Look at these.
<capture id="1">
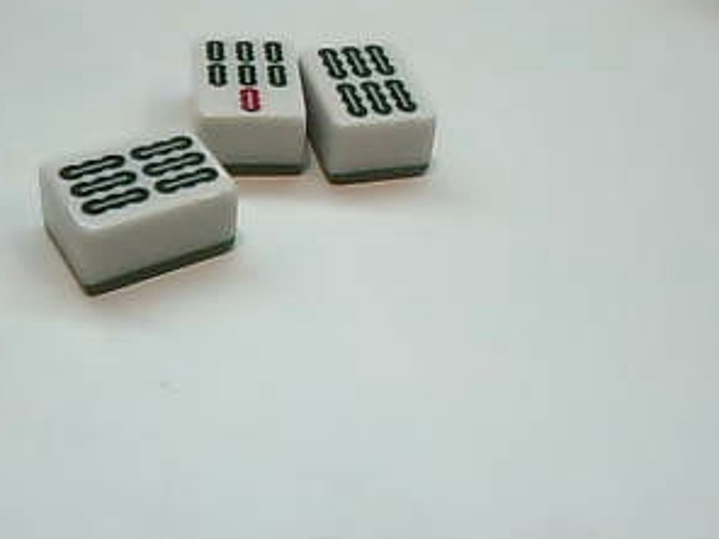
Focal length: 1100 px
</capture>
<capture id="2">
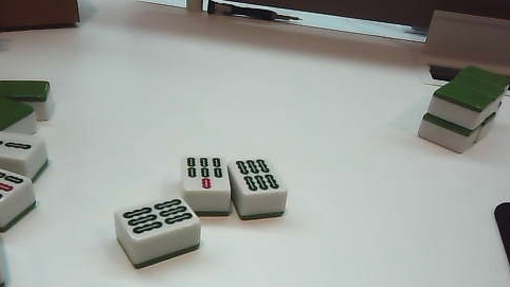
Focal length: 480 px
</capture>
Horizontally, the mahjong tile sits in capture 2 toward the left.
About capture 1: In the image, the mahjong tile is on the left.
